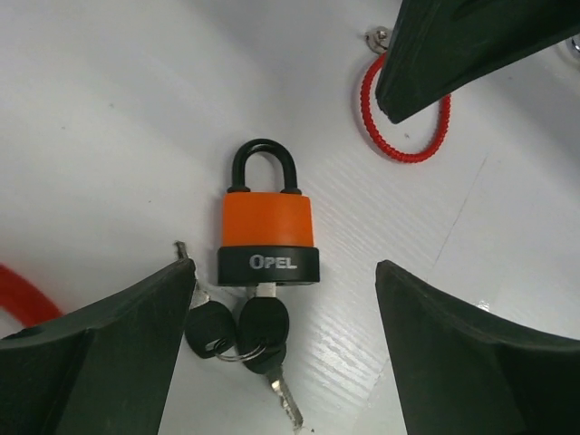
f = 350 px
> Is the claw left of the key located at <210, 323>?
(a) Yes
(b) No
b
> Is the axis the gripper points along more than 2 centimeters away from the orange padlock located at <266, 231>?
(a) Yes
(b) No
b
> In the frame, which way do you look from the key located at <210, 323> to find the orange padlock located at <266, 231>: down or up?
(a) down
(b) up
b
